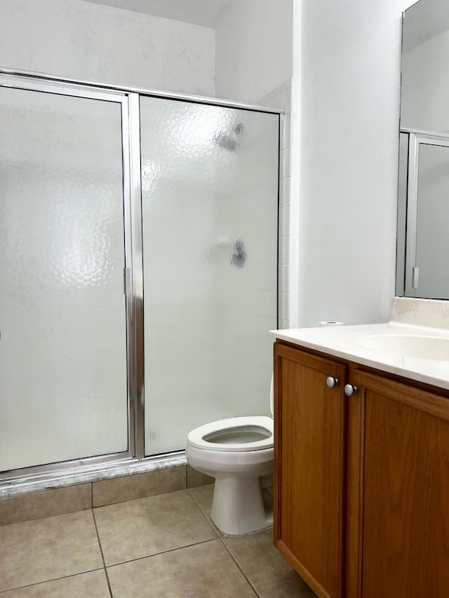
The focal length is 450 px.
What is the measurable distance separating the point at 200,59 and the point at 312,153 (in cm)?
144

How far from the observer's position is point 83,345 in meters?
2.11

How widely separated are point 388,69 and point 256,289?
3.78ft

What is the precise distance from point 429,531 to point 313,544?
1.58ft

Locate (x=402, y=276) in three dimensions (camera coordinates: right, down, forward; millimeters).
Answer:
(639, -81, 1620)

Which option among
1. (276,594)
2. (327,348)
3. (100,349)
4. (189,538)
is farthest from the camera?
(100,349)

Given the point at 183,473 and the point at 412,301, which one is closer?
the point at 412,301

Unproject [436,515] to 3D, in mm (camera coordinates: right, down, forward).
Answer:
(400, 410, 852)

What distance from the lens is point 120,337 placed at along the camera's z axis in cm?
215

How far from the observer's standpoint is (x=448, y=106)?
1.42 meters

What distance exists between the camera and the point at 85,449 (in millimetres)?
2139

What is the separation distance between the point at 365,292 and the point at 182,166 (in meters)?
1.06

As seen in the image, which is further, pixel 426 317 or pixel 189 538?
pixel 189 538

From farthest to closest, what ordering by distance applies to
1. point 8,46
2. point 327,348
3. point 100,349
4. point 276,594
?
point 8,46
point 100,349
point 276,594
point 327,348

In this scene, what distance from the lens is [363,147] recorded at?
179 cm

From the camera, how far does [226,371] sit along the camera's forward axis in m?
2.36

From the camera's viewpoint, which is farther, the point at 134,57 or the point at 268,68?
the point at 134,57

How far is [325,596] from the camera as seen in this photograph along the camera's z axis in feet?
3.95

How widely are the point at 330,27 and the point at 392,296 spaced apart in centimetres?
122

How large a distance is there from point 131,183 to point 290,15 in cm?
113

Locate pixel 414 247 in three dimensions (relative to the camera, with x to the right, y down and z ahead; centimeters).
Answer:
(66, -18, 158)

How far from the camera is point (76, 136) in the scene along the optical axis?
6.63 ft

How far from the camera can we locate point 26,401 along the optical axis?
2.07 meters
